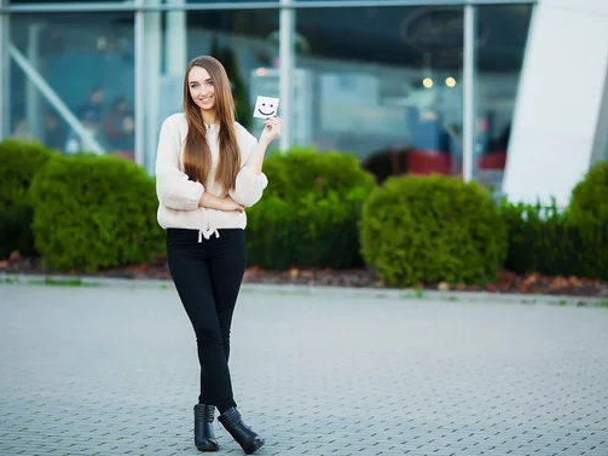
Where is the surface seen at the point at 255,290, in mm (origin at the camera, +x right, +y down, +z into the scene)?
(-557, 724, 15039)

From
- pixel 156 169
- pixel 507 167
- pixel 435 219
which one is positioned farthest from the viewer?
pixel 507 167

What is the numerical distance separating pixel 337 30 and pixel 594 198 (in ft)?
19.0

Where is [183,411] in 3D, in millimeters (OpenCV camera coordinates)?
(-707, 1074, 7626)

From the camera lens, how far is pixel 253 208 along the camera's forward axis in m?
16.0

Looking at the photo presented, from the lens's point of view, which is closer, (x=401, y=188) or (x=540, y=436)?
(x=540, y=436)

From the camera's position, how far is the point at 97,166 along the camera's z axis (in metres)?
16.0

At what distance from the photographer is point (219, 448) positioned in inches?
262

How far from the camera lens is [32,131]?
68.3 feet

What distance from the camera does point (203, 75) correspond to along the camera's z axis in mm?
6555

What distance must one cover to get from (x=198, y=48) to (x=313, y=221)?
17.8ft

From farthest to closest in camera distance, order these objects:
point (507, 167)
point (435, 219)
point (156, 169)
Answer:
point (507, 167) > point (435, 219) > point (156, 169)

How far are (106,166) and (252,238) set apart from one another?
6.53 ft

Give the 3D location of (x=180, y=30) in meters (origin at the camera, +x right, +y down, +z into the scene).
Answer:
(-1.92, -3.06, 20.30)

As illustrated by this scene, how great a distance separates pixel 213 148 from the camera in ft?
21.7

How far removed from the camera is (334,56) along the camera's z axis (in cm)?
1965

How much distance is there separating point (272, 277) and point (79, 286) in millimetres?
2303

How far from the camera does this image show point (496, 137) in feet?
62.0

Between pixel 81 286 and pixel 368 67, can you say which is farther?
pixel 368 67

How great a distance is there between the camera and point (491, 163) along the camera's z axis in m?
18.9

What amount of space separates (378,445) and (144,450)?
1192 mm

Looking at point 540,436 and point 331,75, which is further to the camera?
point 331,75

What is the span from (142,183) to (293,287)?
8.33 feet
